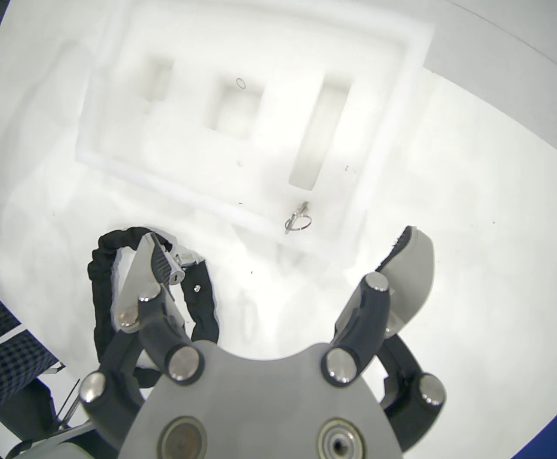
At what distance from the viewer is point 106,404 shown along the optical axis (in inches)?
2.39

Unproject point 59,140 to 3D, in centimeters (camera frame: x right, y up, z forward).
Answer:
(-29.7, 11.8, 27.4)

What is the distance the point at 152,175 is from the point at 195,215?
2.49 inches

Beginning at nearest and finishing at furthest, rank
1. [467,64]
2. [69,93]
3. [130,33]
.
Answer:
[467,64] → [130,33] → [69,93]

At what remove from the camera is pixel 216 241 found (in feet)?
0.821

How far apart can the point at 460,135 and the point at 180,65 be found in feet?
0.950

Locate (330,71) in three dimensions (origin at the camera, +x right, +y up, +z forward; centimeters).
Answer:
(5.5, 13.8, 18.2)

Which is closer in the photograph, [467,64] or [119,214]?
[467,64]

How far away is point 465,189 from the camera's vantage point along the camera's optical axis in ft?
0.640

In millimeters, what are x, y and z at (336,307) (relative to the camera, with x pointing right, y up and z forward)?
(73, -95, 232)

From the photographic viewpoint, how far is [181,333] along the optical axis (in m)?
0.073

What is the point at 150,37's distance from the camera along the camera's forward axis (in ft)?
0.667

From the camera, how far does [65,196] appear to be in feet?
0.928

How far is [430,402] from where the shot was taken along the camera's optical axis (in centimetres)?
6.0

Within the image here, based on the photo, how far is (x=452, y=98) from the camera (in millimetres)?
187

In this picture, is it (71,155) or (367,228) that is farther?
(71,155)

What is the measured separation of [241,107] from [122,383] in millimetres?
221

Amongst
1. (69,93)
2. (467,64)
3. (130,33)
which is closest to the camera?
(467,64)

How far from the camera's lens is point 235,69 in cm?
19.8

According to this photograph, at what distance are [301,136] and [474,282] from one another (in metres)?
0.235

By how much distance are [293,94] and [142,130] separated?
160 millimetres

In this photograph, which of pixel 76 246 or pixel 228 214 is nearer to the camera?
pixel 228 214

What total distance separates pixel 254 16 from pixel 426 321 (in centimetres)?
35.7
